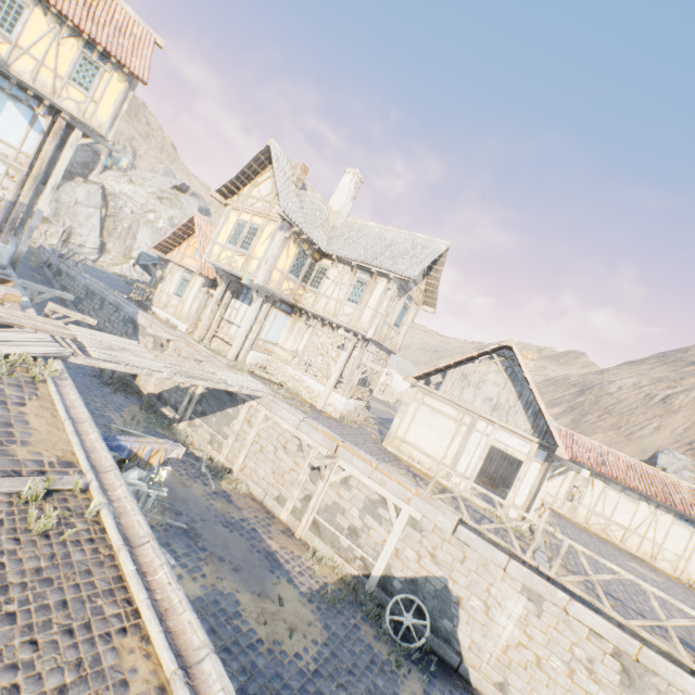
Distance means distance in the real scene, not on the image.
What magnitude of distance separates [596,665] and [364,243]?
1677 centimetres

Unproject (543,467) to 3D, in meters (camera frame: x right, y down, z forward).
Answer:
(6.89, 4.22, 12.21)

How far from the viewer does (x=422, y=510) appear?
33.5ft

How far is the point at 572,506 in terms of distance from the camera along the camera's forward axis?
746 inches

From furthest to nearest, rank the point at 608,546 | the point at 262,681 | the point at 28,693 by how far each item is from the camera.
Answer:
the point at 608,546 → the point at 262,681 → the point at 28,693

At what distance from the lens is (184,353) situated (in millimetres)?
14211

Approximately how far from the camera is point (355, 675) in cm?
761

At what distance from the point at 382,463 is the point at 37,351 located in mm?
10062

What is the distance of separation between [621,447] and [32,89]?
6451 centimetres

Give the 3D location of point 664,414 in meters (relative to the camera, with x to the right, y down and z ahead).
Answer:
(47.37, 9.99, 52.00)

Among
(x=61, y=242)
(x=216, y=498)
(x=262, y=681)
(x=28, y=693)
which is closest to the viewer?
(x=28, y=693)

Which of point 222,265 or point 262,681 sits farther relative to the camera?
point 222,265

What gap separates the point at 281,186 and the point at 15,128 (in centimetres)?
1071

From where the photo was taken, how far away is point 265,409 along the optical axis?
13422 mm

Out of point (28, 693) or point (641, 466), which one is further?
point (641, 466)

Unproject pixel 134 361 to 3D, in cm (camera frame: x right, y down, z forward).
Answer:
(-581, 37, 947)

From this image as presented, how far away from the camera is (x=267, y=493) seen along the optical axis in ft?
41.8

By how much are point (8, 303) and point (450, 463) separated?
15137 mm

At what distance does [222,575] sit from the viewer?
28.2 feet

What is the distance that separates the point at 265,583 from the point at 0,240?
17172mm

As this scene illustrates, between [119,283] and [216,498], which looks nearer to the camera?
[216,498]

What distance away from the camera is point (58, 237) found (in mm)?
42062

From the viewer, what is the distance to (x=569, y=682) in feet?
26.7
